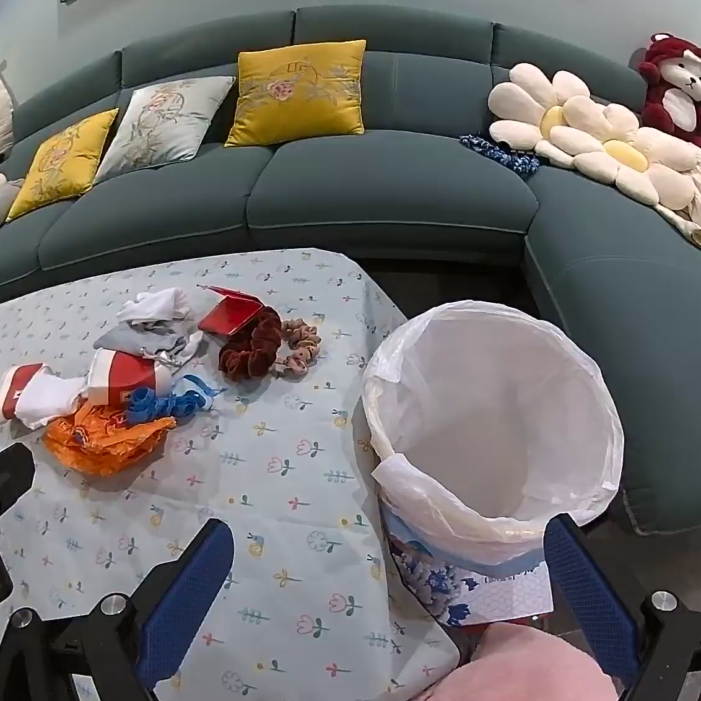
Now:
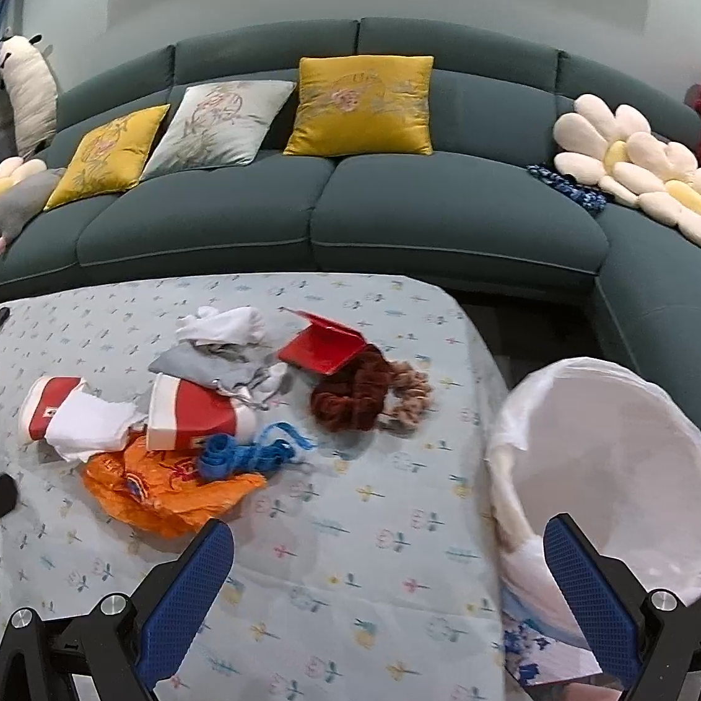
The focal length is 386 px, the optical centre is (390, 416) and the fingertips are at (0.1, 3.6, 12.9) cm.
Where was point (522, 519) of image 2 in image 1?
[385, 440]
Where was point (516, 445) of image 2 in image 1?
[384, 377]
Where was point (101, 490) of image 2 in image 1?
[58, 447]
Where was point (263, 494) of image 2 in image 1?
[181, 436]
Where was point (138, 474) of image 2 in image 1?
[82, 426]
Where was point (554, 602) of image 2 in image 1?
[426, 519]
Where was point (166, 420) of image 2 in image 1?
[102, 380]
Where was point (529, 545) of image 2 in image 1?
[388, 460]
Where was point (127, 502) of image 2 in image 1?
[78, 454]
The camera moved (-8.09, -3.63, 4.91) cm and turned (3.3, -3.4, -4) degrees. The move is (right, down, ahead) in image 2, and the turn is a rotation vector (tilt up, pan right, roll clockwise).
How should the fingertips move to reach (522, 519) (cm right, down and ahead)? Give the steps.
Same point in image 1: (385, 440)
Lens distortion: too large to triangulate
Depth by eye ≈ 25.2 cm
Right of the camera ≈ 9.2 cm
Down from the camera ≈ 7.2 cm
Offset = (right, down, depth) − fingertips = (9.2, 7.2, 25.2) − (0.1, 3.6, 12.9) = (9.1, 3.6, 12.3) cm
Would closing now pinch that exact spot? no
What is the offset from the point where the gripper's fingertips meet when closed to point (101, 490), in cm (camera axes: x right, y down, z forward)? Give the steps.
Same point in image 1: (58, 447)
Lens distortion: too large to triangulate
Depth by eye ≈ 24.8 cm
Right of the camera ≈ -24.0 cm
Down from the camera ≈ 6.1 cm
Offset = (right, down, depth) − fingertips = (-24.0, 6.1, 24.8) − (0.1, 3.6, 12.9) = (-24.1, 2.5, 11.9) cm
Would closing now pinch that exact spot? no
